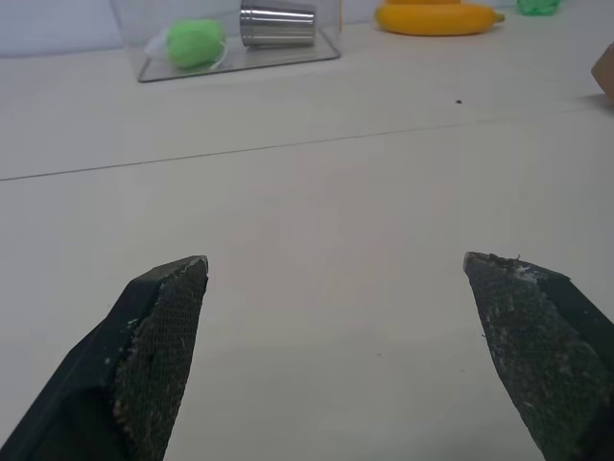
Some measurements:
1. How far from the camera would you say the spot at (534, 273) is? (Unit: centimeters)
The depth is 7.6cm.
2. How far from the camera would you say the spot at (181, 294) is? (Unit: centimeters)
The depth is 8.4cm.
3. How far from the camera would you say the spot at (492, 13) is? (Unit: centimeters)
The depth is 49.7cm.
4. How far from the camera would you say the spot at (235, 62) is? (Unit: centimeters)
The depth is 46.2cm.
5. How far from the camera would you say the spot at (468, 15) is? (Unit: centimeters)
The depth is 48.6cm.
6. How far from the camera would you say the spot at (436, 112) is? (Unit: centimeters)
The depth is 32.0cm.
